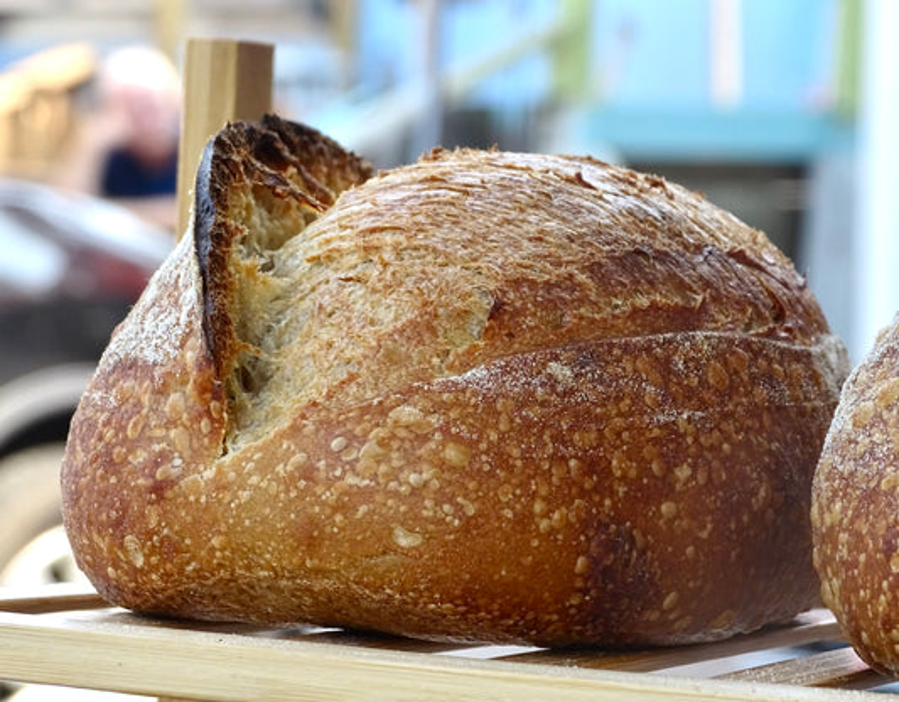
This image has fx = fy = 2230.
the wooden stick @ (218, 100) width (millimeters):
30
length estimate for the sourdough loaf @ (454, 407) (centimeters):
23
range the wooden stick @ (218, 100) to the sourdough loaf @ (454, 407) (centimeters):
20
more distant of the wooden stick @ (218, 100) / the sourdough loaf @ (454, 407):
wooden stick
